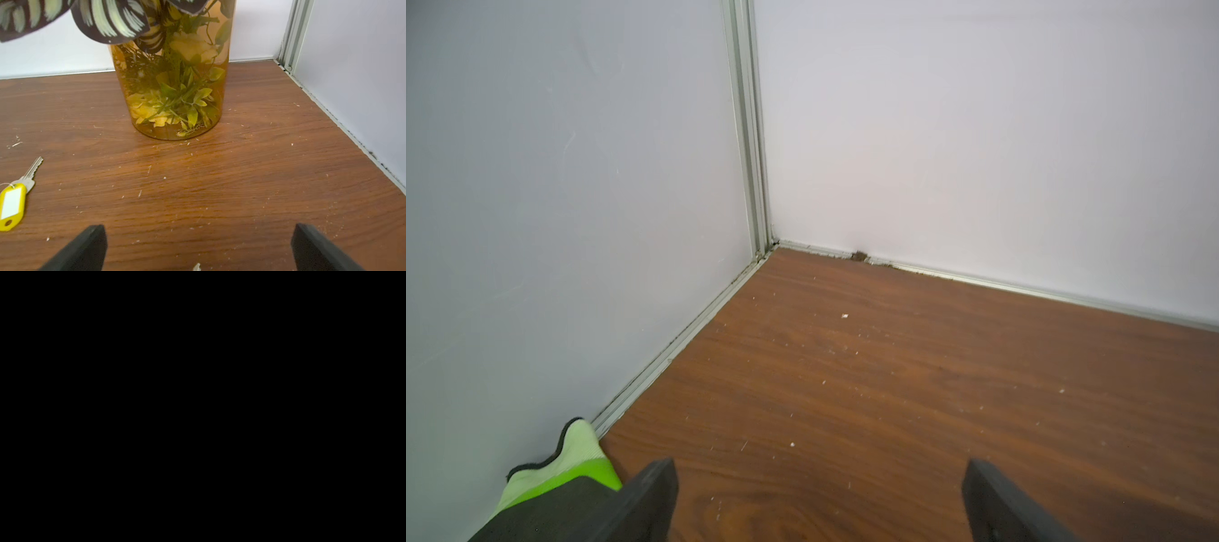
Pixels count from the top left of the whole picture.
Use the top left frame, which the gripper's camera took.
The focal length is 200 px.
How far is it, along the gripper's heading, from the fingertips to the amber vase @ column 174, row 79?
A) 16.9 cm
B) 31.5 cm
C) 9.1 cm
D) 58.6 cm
A
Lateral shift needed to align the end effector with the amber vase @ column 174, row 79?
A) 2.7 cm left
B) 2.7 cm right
A
